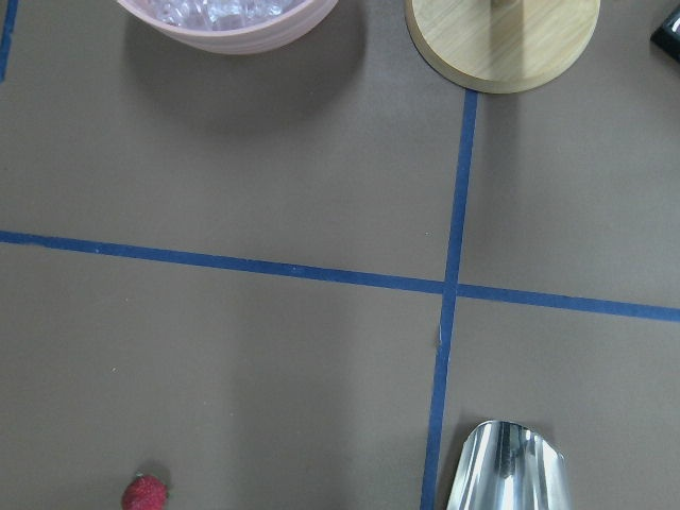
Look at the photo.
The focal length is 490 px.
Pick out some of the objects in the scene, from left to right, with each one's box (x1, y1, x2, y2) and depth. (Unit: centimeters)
pink bowl: [118, 0, 338, 54], 33.8 cm
round wooden base: [406, 0, 600, 94], 38.7 cm
shiny metal cup: [447, 421, 572, 510], 36.3 cm

